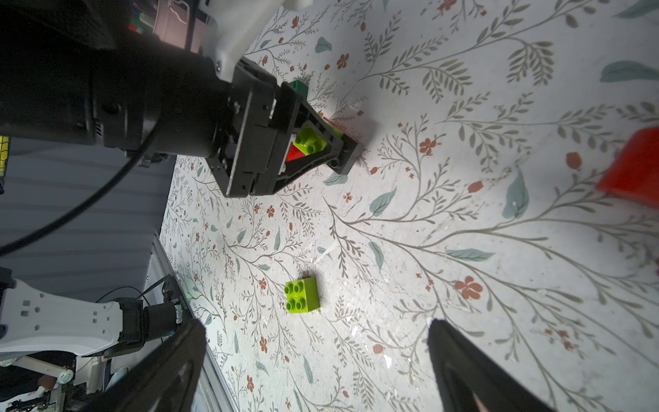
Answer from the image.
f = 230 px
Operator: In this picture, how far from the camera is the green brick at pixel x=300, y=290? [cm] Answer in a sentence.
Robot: The green brick at pixel x=300, y=290 lies at roughly 25.0 centimetres from the camera.
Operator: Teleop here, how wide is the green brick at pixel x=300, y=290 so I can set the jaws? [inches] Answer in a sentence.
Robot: The green brick at pixel x=300, y=290 measures 1.4 inches across.
